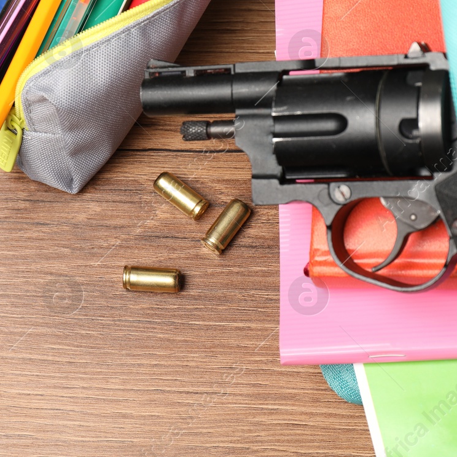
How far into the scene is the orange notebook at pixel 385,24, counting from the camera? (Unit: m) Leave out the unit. 0.360
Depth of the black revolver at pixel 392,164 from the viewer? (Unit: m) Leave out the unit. 0.325
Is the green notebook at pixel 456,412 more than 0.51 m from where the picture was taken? no
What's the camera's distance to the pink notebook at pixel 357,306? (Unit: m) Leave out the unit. 0.360
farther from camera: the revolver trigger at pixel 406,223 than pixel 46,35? no
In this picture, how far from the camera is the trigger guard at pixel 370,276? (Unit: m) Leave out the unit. 0.341
